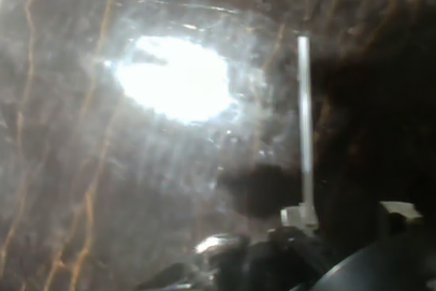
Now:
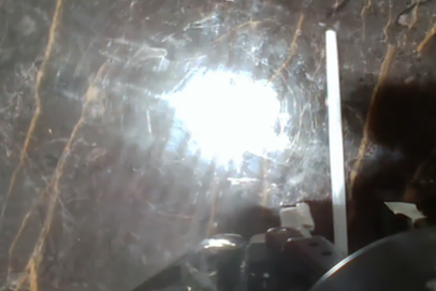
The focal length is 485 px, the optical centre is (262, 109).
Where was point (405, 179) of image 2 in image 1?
[348, 139]
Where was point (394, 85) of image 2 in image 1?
[346, 76]
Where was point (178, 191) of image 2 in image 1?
[194, 145]
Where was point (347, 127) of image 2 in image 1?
[311, 103]
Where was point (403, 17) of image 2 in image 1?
[350, 29]
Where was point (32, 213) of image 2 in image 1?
[88, 159]
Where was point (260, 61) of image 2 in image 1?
[253, 56]
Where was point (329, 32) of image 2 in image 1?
[301, 38]
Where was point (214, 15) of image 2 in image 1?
[221, 22]
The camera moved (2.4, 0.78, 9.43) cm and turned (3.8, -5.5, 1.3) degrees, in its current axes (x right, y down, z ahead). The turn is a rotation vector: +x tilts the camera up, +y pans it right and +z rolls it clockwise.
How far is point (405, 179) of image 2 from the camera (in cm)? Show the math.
Same point in image 1: (348, 139)
Lens distortion: small
Corrected for the turn = (348, 139) rotated by (-3.8, 5.5, -1.3) degrees = (399, 170)
Disparity in y = 170 − 179 = -9 px, too small to triangulate
Estimated depth ≈ 21.1 cm
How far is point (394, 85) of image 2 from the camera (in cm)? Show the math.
Same point in image 1: (346, 76)
Lens distortion: small
Corrected for the turn = (346, 76) rotated by (-3.8, 5.5, -1.3) degrees = (394, 105)
Disparity in y = 105 − 85 = 20 px
Pixels from centre = 105 − 109 = -4 px
Depth = (focal length × move down − pixels from centre × move ahead) ÷ disparity = (485 × 0.78 − (-4) × 9.43) ÷ 20 = (378.3 − (-37.72)) ÷ 20 = 416.02 ÷ 20 = 20.8 cm
